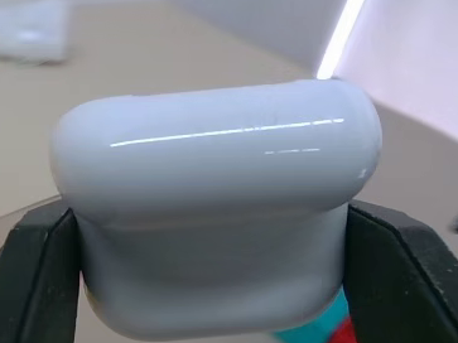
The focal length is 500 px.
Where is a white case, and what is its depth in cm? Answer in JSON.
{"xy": [216, 204], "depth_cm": 7.7}
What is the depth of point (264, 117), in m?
0.076
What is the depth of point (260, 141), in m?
0.075
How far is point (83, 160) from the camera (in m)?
0.075
